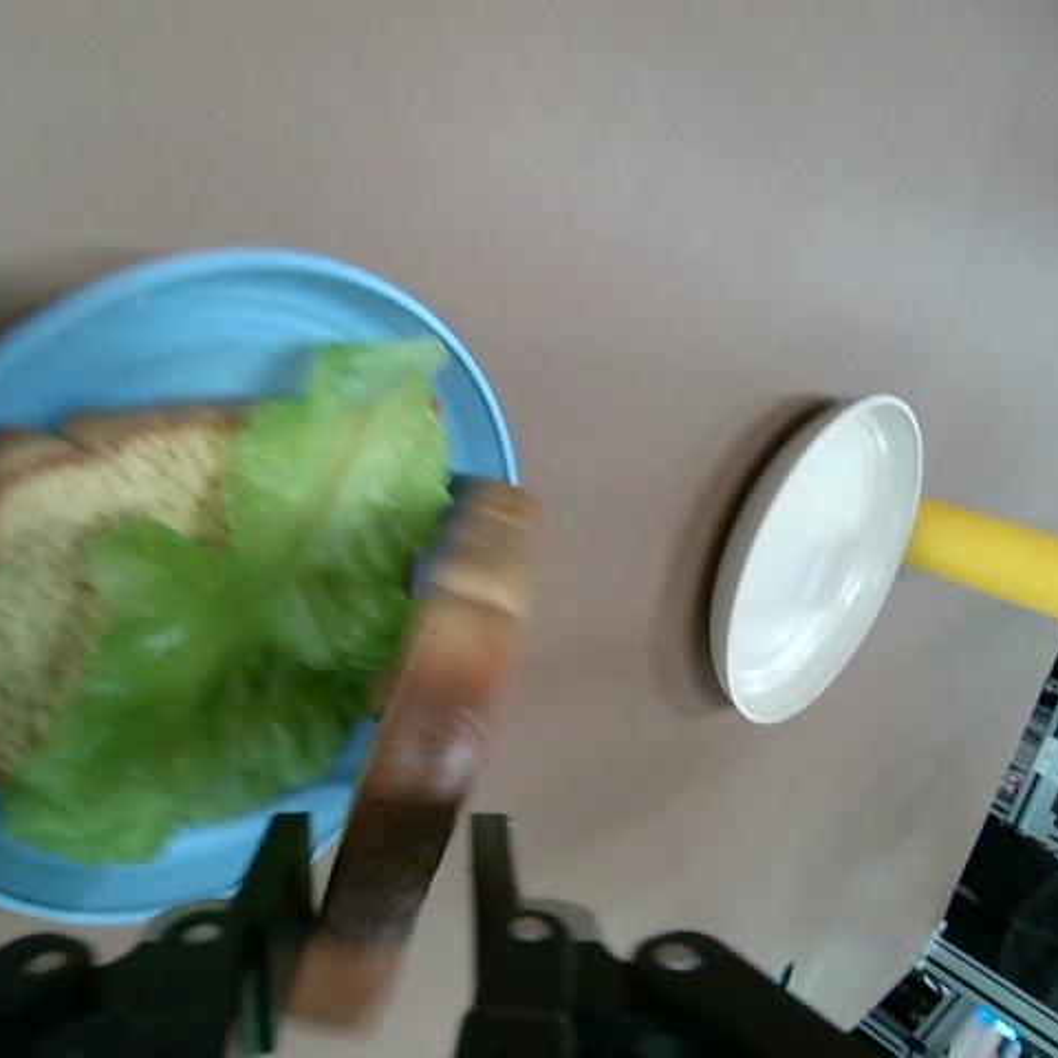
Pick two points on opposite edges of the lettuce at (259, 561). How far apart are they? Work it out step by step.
Physical span ~ 16.1 cm
Edge pixels: (149, 855), (341, 346)
Apparent span = sqrt((341 - 149)**2 + (855 - 346)**2) = 544 px
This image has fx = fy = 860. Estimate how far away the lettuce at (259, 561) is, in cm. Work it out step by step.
Distance from the camera = focal length * physical span / apparent span = 860 * 16.1 / 544 = 25.5 cm
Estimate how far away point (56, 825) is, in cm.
23.2
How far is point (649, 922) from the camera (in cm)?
56.0
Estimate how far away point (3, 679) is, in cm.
21.2
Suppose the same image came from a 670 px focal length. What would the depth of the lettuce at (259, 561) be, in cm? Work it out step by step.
Distance from the camera = focal length * physical span / apparent span = 670 * 16.1 / 544 = 19.8 cm
